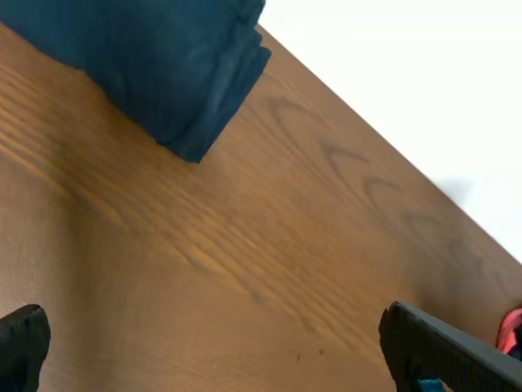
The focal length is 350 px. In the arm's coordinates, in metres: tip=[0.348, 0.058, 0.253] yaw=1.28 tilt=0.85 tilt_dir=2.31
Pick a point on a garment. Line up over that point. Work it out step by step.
Garment: at (171, 53)
Where the gripper would land: (62, 295)
Offset right in the picture ≈ 0.078 m
Offset up in the picture ≈ 0.255 m
Picture right, in the arm's axes = (cos(yaw), sin(yaw)) = (cos(1.28), sin(1.28)) = (0.287, 0.958)
Picture up, in the arm's axes = (-sin(yaw), cos(yaw)) = (-0.958, 0.287)
Move = offset right × picture right + offset up × picture up = 0.078 × (0.287, 0.958) + 0.255 × (-0.958, 0.287) = (-0.222, 0.148) m
New position = tip + move = (0.348, 0.058) + (-0.222, 0.148) = (0.126, 0.206) m
Distance to move = √((-0.222)² + 0.148²) = 0.267 m
Already lined up (within 0.02 m)? 0.267 ≥ 0.02, so no
